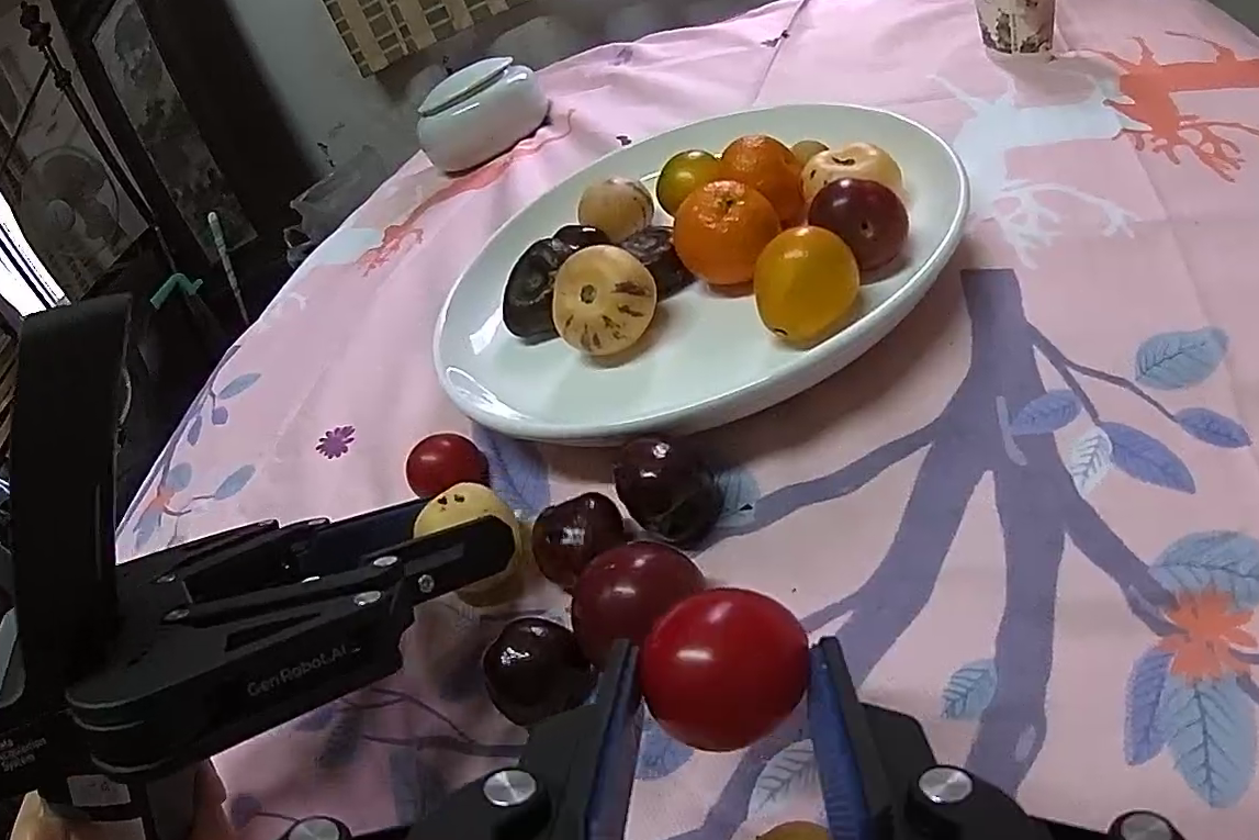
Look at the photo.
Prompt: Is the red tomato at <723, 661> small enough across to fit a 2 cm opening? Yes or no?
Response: no

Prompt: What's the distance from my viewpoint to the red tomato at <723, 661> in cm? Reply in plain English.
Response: The distance from the camera to the red tomato at <723, 661> comes out to 11.7 cm.

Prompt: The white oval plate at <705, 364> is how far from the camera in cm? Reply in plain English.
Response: The white oval plate at <705, 364> appears at a camera distance of 26.5 cm.

